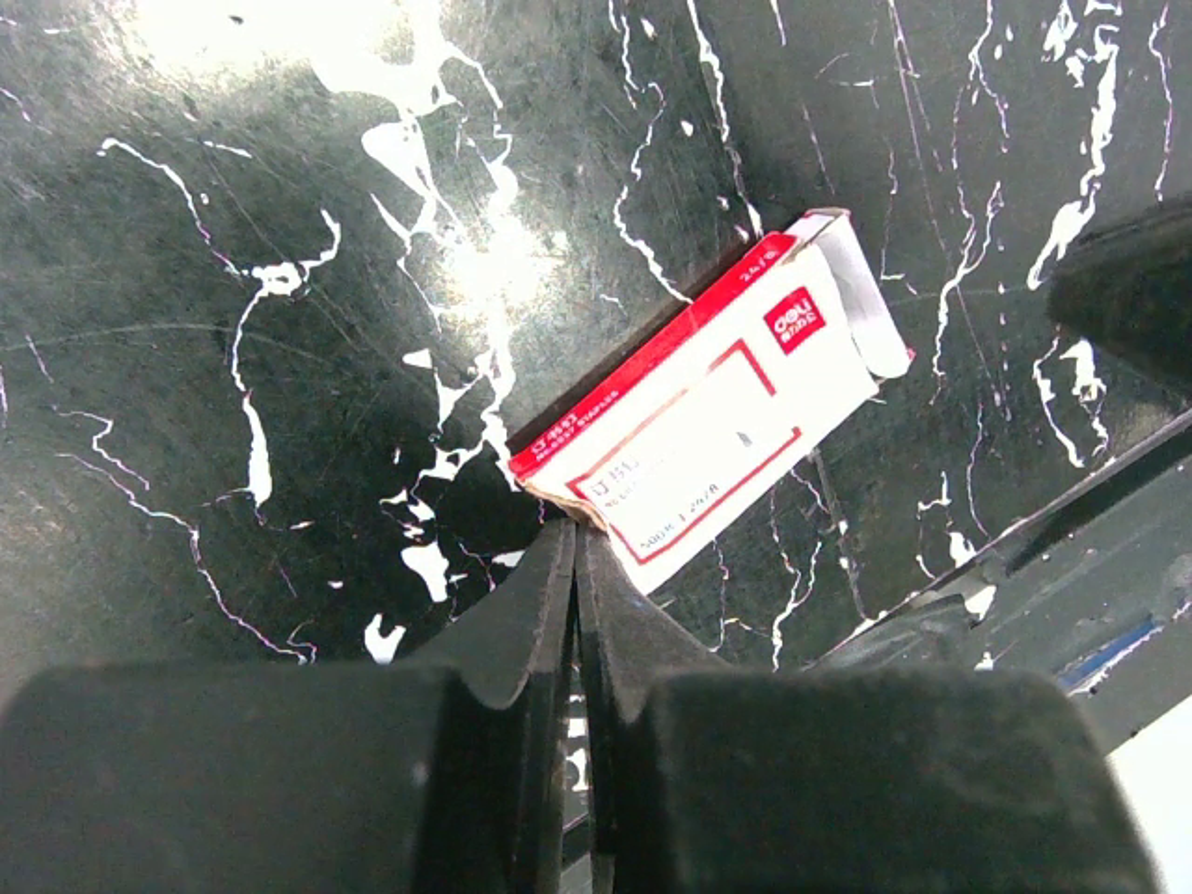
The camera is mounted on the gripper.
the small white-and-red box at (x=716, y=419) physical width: 38 mm.
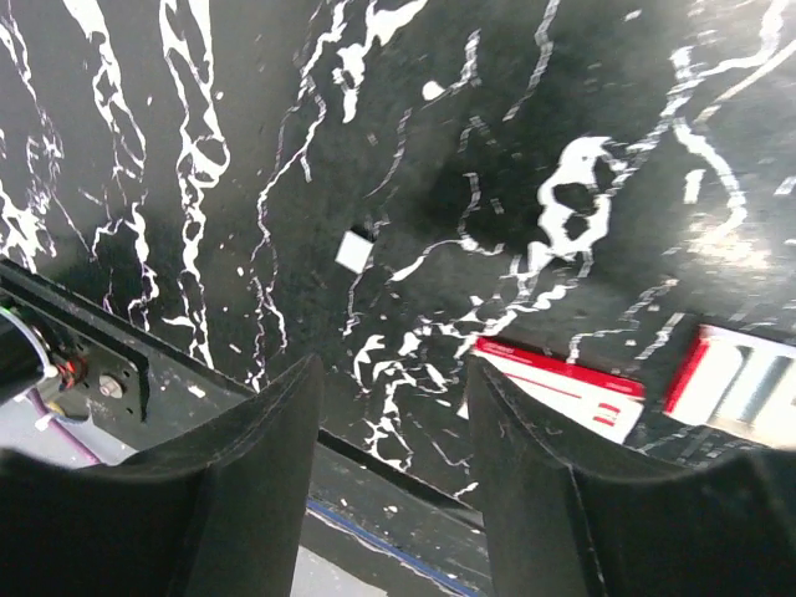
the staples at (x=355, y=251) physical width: 14 mm.
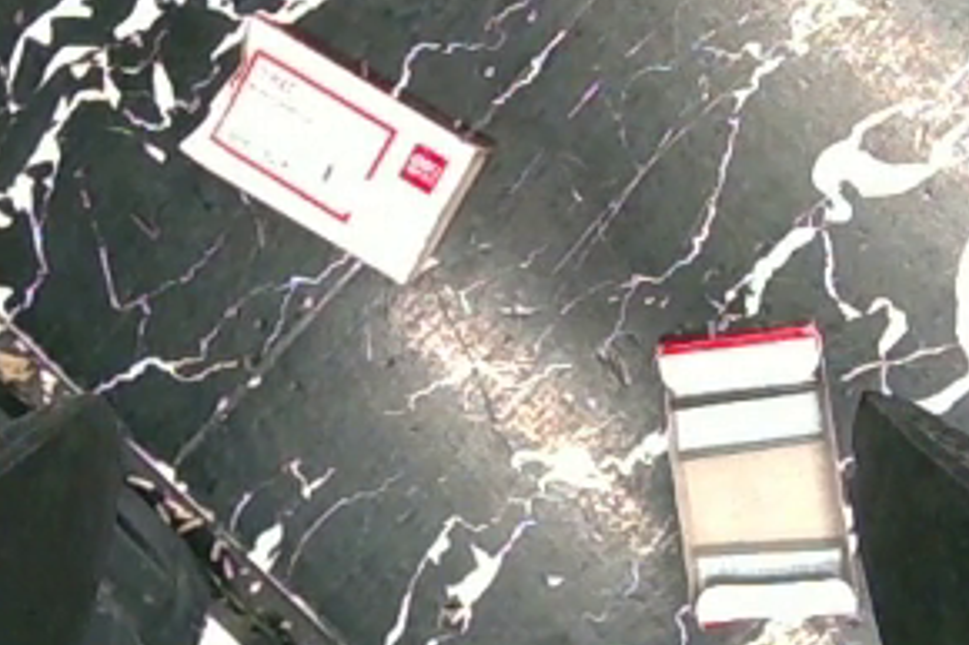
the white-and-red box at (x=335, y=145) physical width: 38 mm.
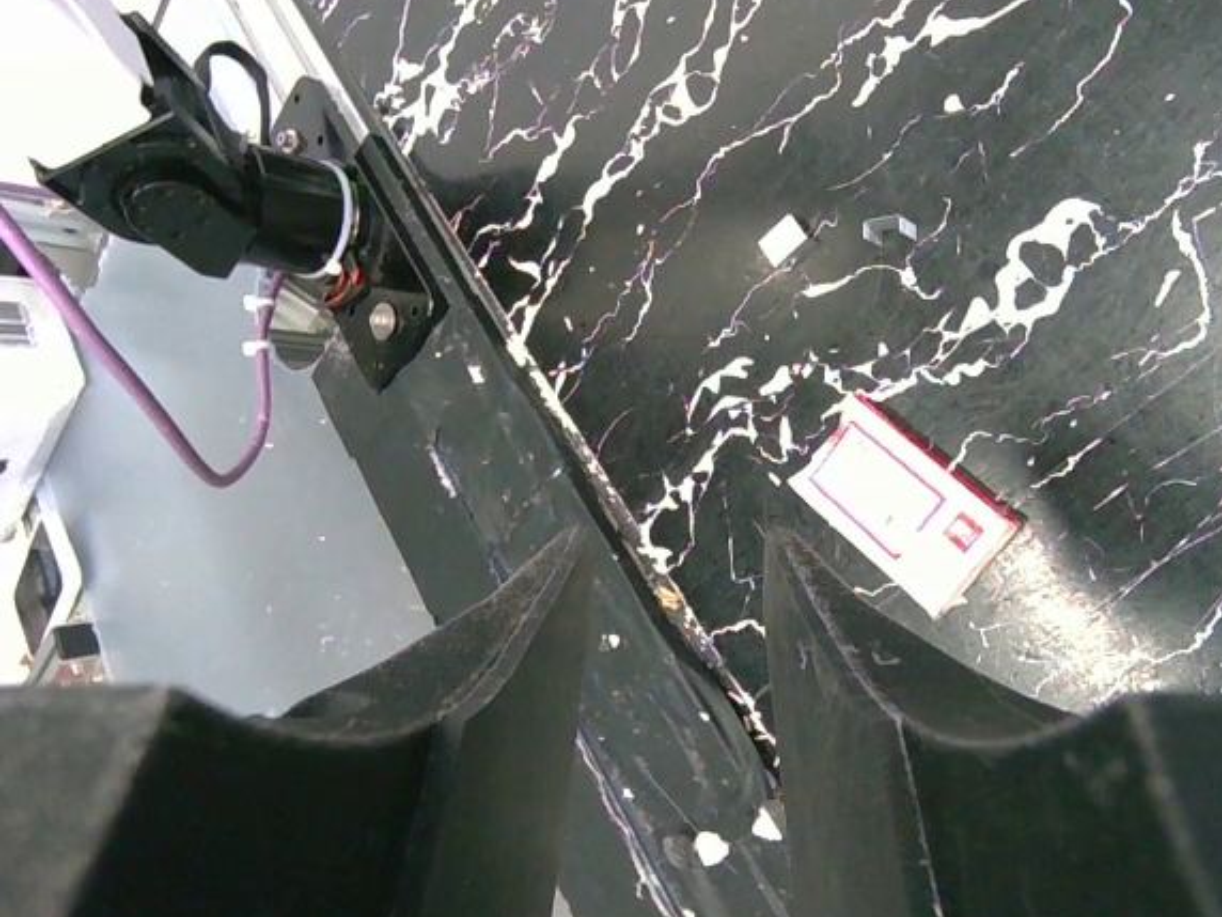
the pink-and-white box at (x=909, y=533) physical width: 41 mm.
